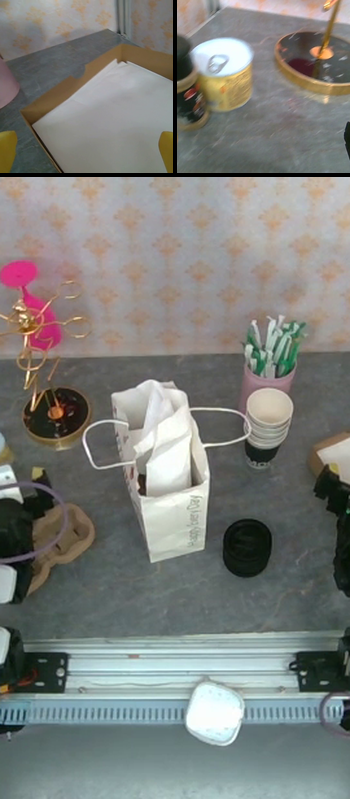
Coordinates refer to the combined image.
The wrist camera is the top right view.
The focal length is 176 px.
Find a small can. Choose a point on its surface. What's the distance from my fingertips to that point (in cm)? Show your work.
Where the fingertips would meet: at (256, 131), depth ≈ 9.4 cm
Small can: at (228, 72), depth ≈ 18.8 cm
Ahead = object depth - fingertip depth = 18.8 - 9.4 = 9.4 cm
Right of the fingertips ≈ -3.0 cm
Down from the fingertips ≈ -2.8 cm
Straight-line distance = sqrt(ahead^2 + right^2 + down^2) = sqrt(9.4^2 + (-3.0)^2 + (-2.8)^2) = 10.3 cm
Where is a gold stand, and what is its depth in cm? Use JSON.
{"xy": [324, 59], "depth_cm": 28.0}
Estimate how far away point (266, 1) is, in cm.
49.4
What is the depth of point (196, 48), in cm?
21.8
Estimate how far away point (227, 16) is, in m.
0.448
